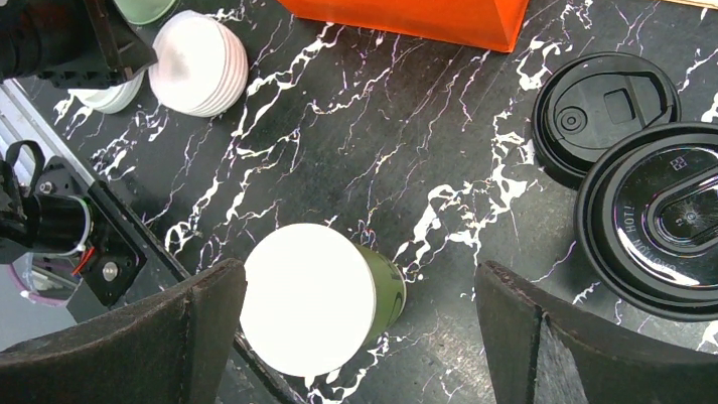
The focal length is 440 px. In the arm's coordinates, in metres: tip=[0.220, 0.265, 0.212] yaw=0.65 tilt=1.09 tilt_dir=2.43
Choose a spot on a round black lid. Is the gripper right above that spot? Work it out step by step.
Round black lid: at (691, 213)
Going straight down, the gripper lands at: (465, 282)
Gap right in the image ~ 0.120 m
Gap up in the image ~ 0.023 m
Image right, in the arm's axes = (cos(yaw), sin(yaw)) = (cos(0.65), sin(0.65)) = (0.796, 0.605)
Image up, in the arm's axes = (-sin(yaw), cos(yaw)) = (-0.605, 0.796)
Move = gap right * image right + gap up * image up = 0.120 * (0.796, 0.605) + 0.023 * (-0.605, 0.796) = (0.082, 0.091) m
Goal = tip + move = (0.220, 0.265) + (0.082, 0.091) = (0.302, 0.356) m
Distance to move = sqrt(0.082**2 + 0.091**2) = 0.122 m
Lined up (within 0.02 m)? 0.122 >= 0.02, so no
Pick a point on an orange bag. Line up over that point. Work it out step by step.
Orange bag: at (459, 6)
Going straight down, the gripper lands at: (465, 282)
Gap right in the image ~ 0.019 m
Gap up in the image ~ 0.178 m
Image right, in the arm's axes = (cos(yaw), sin(yaw)) = (cos(0.65), sin(0.65)) = (0.796, 0.605)
Image up, in the arm's axes = (-sin(yaw), cos(yaw)) = (-0.605, 0.796)
Move = gap right * image right + gap up * image up = 0.019 * (0.796, 0.605) + 0.178 * (-0.605, 0.796) = (-0.093, 0.153) m
Goal = tip + move = (0.220, 0.265) + (-0.093, 0.153) = (0.127, 0.418) m
Distance to move = sqrt((-0.093)**2 + 0.153**2) = 0.179 m
Lined up before moving (within 0.02 m)? 0.179 >= 0.02, so no
